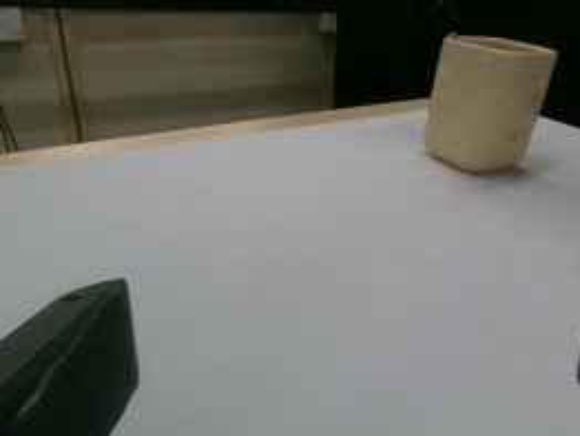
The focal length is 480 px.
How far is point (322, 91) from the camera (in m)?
1.865
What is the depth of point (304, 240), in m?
0.323
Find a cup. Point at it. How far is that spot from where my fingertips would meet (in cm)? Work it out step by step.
Where the fingertips would meet: at (351, 297), depth: about 11.4 cm
Cup: at (494, 71), depth: about 40.0 cm
Forward = object depth - fingertip depth = 40.0 - 11.4 = 28.6 cm
Right of the fingertips: about 14.4 cm
Down from the fingertips: about -17.0 cm
Distance = sqrt(forward^2 + right^2 + down^2) = sqrt(28.6^2 + 14.4^2 + (-17.0)^2) = 36.3 cm
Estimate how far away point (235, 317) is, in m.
0.249
